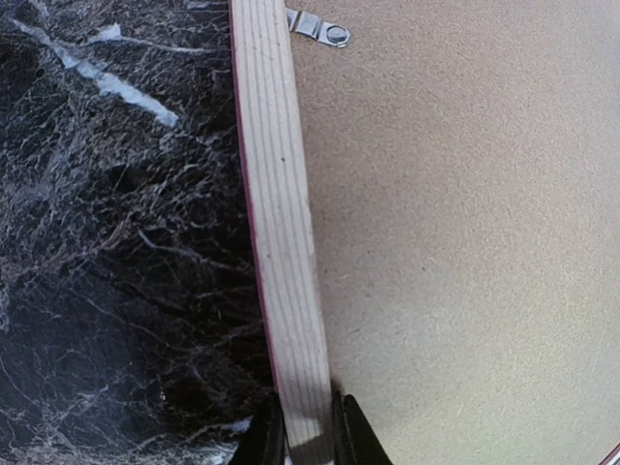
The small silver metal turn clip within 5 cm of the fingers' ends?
no
